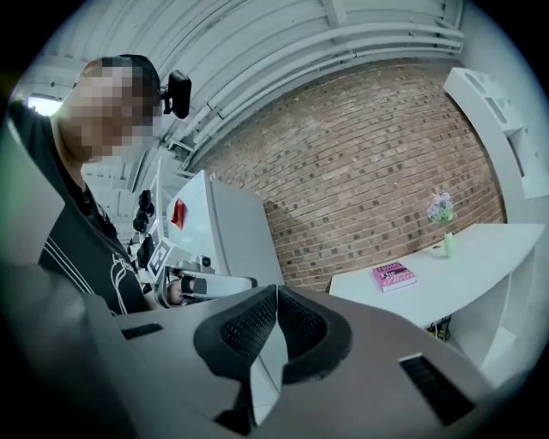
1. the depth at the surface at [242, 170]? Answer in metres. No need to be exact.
1.34m.
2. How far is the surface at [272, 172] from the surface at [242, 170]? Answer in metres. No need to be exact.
0.39m.
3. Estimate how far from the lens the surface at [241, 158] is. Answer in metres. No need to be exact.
1.35m.
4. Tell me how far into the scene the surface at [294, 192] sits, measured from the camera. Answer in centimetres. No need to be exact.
107cm.
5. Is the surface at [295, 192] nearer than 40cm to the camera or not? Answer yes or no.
No.
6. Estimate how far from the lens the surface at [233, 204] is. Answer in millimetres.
768mm.
